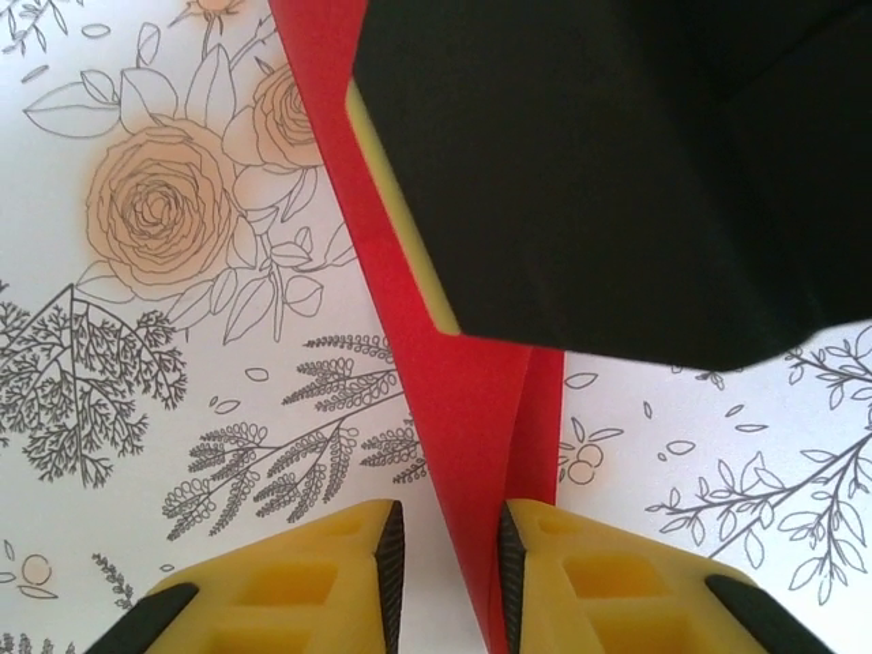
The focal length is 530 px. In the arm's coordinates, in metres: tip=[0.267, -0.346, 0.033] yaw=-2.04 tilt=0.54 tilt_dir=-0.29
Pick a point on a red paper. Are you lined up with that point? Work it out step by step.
Red paper: pixel (483, 398)
Spot straight below the gripper: (455, 508)
Error right in the picture ~ 0.006 m
Error up in the picture ~ 0.021 m
Picture right, in the arm's axes = (cos(yaw), sin(yaw)) = (cos(-2.04), sin(-2.04)) = (-0.452, -0.892)
Picture up, in the arm's axes = (-sin(yaw), cos(yaw)) = (0.892, -0.452)
Move = error right * picture right + error up * picture up = 0.006 * (-0.452, -0.892) + 0.021 * (0.892, -0.452) = (0.016, -0.015) m
Goal = tip + move = (0.267, -0.346) + (0.016, -0.015) = (0.283, -0.361) m
Distance to move = sqrt(0.016**2 + (-0.015)**2) = 0.022 m
Lined up (within 0.02 m)? 0.022 >= 0.02, so no
